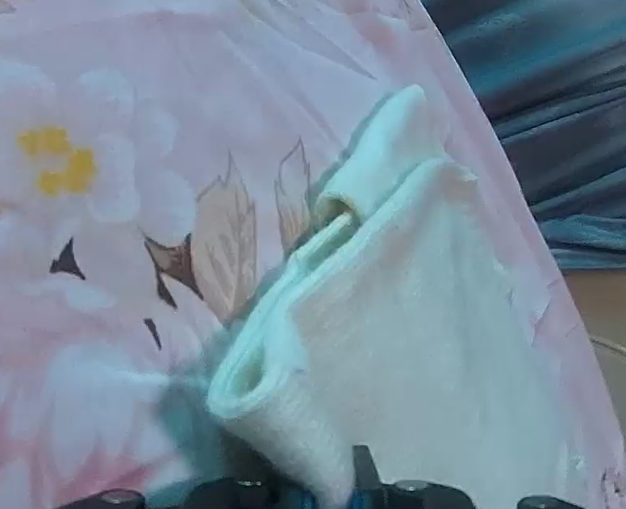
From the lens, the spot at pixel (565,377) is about 468 millimetres away.
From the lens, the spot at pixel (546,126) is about 1468 millimetres away.
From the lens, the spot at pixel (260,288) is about 153 millimetres away.
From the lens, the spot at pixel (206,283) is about 135 millimetres away.
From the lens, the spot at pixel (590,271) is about 1588 millimetres away.
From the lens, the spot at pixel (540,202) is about 1582 millimetres away.
